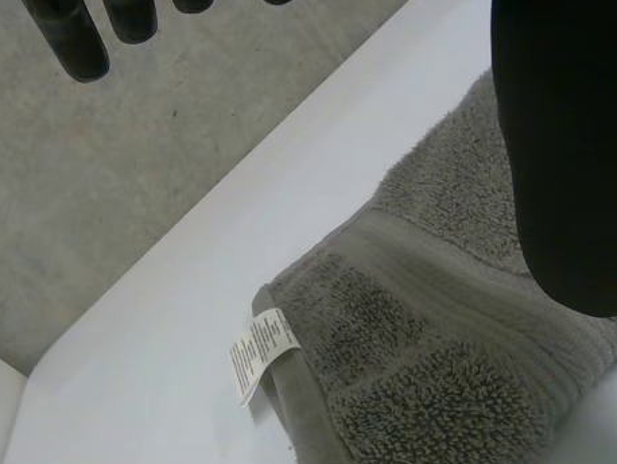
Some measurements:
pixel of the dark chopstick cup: No dark chopstick cup in this image
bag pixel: Bag not found
